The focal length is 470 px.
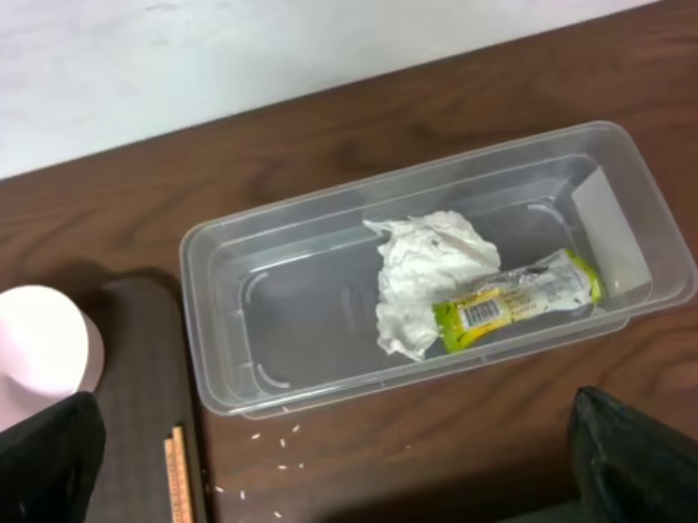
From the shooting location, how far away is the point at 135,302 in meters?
0.418

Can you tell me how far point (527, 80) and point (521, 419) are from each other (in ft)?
1.033

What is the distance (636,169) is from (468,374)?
0.190 metres

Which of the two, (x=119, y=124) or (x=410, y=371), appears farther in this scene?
(x=119, y=124)

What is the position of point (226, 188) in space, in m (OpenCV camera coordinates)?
(-0.119, -0.071, 0.451)

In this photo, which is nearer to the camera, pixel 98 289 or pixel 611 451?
pixel 611 451

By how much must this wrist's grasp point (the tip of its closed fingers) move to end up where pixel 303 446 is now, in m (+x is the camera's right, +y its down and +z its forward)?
(-0.032, 0.114, 0.281)

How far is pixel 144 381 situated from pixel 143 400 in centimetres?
1.6

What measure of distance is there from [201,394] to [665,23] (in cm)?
54.4

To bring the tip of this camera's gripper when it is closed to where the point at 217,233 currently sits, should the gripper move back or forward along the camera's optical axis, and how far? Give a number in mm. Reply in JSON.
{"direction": "forward", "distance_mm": 242}

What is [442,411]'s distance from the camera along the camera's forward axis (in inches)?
14.89

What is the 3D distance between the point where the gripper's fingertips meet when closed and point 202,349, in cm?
23.0

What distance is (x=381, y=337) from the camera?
0.382 m

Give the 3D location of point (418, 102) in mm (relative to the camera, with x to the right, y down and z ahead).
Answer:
(67, -156, 465)

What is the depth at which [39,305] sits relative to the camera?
0.384 m

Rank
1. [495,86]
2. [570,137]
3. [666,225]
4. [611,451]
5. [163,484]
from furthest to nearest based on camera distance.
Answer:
[495,86], [163,484], [570,137], [666,225], [611,451]

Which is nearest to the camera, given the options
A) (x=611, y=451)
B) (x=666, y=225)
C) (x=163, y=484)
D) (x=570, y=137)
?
(x=611, y=451)

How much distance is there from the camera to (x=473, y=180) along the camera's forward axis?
38.1cm

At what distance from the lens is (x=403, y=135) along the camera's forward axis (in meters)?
0.455

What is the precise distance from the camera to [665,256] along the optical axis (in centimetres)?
31.0

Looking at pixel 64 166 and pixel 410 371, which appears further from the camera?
pixel 64 166

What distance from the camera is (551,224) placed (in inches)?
16.18

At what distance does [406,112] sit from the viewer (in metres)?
0.463

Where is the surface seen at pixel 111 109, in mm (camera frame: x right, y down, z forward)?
(-221, -141, 424)

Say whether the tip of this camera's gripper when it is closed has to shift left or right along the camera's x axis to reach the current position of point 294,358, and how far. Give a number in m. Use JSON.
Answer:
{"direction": "left", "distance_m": 0.041}

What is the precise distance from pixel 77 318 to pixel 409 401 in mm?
276

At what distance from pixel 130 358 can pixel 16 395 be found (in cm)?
10.1
